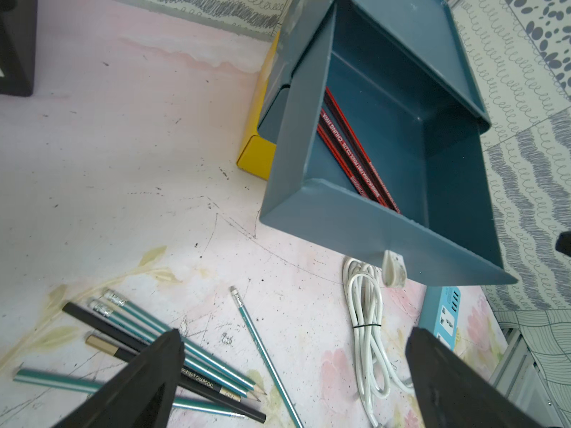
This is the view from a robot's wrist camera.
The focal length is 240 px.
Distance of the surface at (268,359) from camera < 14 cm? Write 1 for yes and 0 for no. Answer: 0
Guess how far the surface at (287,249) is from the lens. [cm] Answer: 33.4 cm
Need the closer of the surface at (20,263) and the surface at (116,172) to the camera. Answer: The surface at (20,263)
